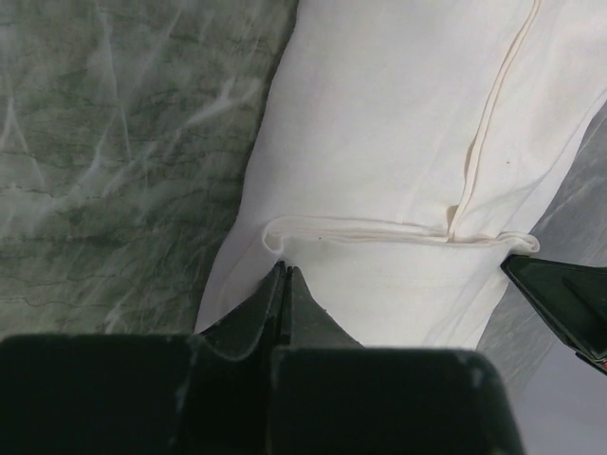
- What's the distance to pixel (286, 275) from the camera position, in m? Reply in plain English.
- The camera sees pixel (286, 275) at a depth of 0.131 m.
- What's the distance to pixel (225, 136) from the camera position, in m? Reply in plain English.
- The camera sees pixel (225, 136) at a depth of 0.119 m.
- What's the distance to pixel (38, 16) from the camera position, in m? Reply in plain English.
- The camera sees pixel (38, 16) at a depth of 0.082 m.
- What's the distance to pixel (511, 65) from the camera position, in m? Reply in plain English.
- The camera sees pixel (511, 65) at a depth of 0.175 m.
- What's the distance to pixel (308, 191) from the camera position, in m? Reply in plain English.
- The camera sees pixel (308, 191) at a depth of 0.143 m.
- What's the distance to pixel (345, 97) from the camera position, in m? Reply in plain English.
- The camera sees pixel (345, 97) at a depth of 0.133 m.
